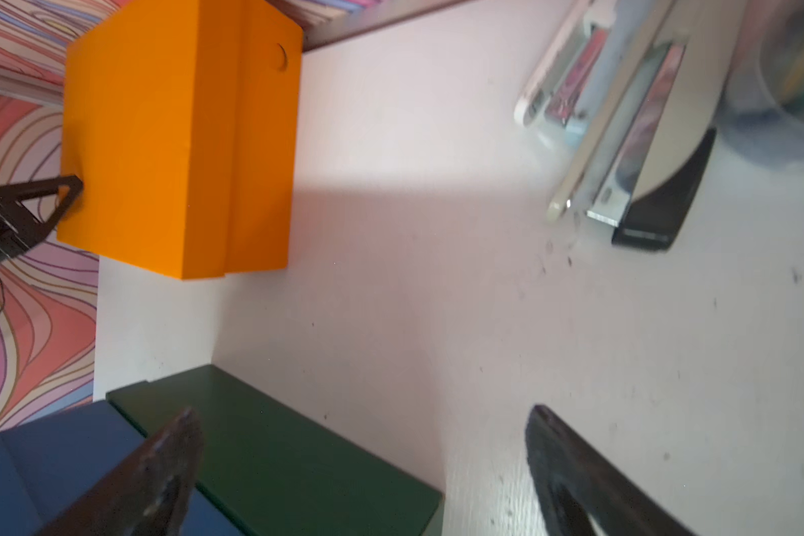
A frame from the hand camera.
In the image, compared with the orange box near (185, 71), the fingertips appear lower.
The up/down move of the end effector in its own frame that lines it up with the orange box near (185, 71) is 2.9 inches up.
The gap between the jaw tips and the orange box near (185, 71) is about 12.0 inches.
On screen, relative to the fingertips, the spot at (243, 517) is lower.
